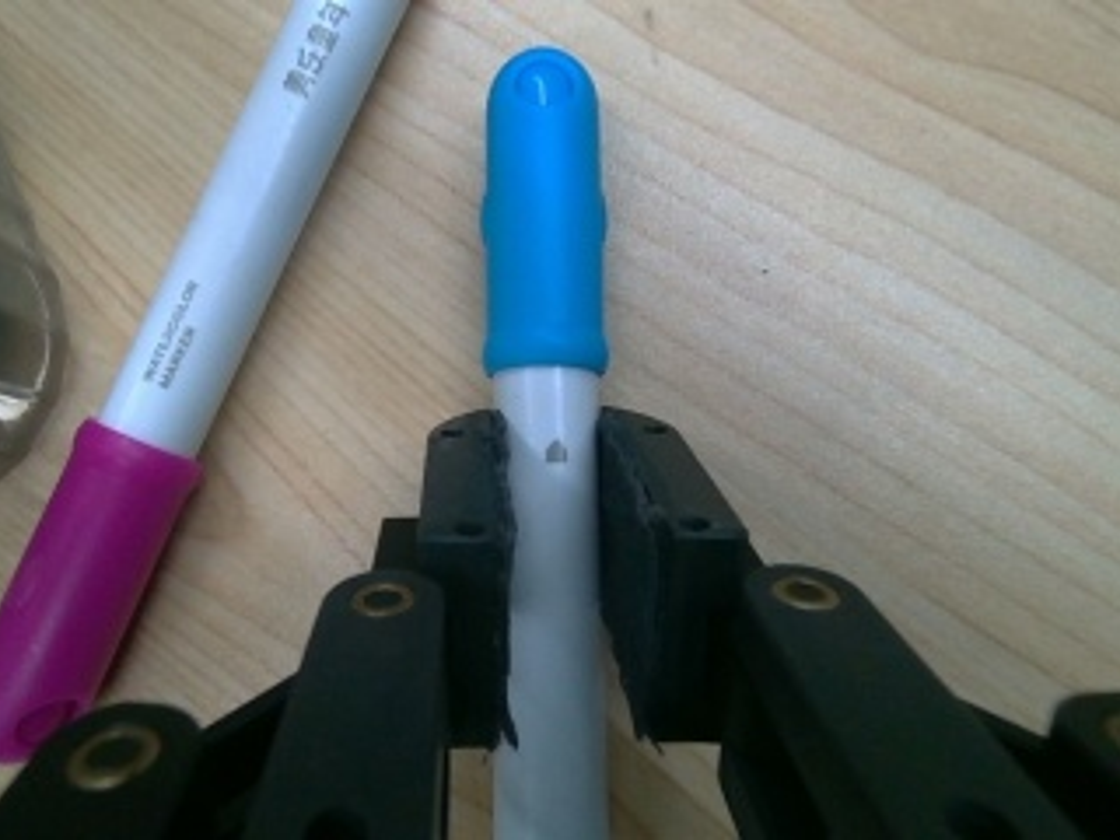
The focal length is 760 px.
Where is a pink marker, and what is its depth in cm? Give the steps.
Position in the image: (68, 607)
Opposite edges: (131, 350), (223, 393)
Size in the image = √((223 − 131)² + (393 − 350)²) = 102 px
Physical size ≈ 1.3 cm
Depth = focal length × physical size / size in the image = 760 × 1.3 / 102 = 9.7 cm
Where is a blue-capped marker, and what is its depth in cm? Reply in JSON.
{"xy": [540, 201], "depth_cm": 8.8}
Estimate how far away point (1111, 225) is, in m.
0.11
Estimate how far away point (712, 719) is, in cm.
7.4
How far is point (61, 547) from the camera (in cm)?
10.3
